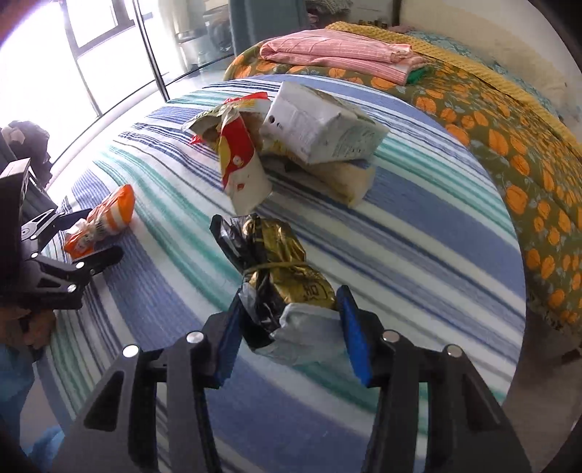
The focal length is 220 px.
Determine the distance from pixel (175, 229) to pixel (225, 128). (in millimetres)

That's roughly 100 mm.

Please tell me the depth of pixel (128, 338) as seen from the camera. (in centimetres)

Depth: 12.9 cm.

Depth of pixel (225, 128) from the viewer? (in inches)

Depth: 5.1 in.

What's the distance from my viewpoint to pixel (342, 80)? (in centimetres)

About 34.6 cm from the camera.

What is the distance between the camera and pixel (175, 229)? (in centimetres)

Roughly 18.0 cm from the viewpoint.

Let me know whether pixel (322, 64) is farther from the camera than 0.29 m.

Yes

